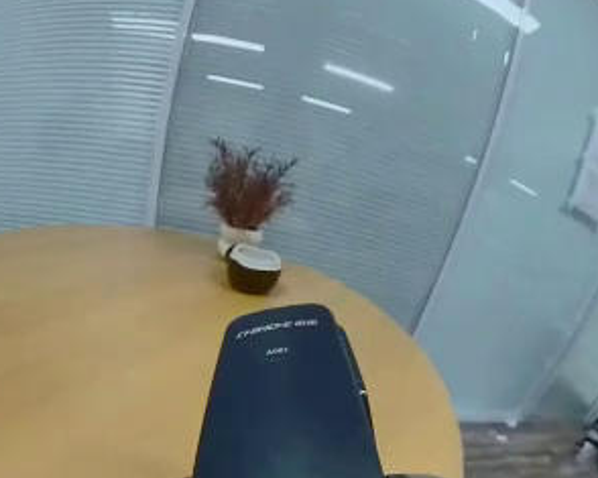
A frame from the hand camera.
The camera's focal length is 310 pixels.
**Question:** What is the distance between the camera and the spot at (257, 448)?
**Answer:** 71 mm

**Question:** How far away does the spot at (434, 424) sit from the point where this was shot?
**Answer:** 288 mm

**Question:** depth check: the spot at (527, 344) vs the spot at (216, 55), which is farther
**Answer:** the spot at (527, 344)

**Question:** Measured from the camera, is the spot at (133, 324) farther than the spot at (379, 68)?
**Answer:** no

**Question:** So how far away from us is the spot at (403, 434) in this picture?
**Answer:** 261 mm

